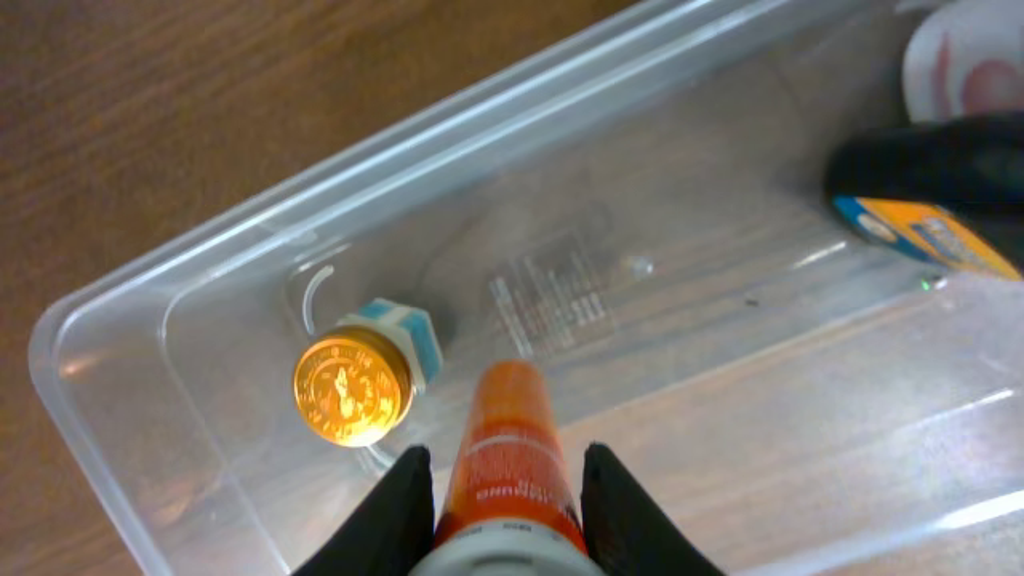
Operator: how wide is the gold-lidded jar, more than 8 cm?
Robot: No.
Operator: Could you estimate how far the container near 631,255 is from the camera? Give it in centimeters.
Robot: Depth: 21.1 cm.
Operator: How much distance lies between the container near 631,255 and the gold-lidded jar near 349,378, point to point? Give it in centimeters.
Robot: Close to 11.8 cm.
